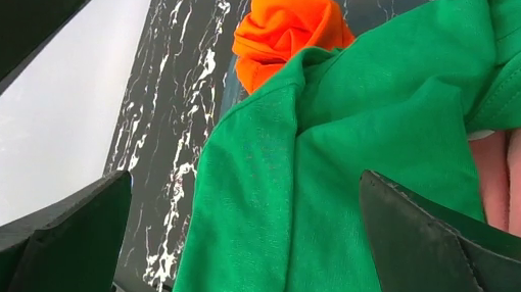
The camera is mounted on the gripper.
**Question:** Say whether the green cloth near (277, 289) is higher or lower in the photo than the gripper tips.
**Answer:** lower

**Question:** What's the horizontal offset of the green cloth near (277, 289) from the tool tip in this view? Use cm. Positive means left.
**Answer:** -1.6

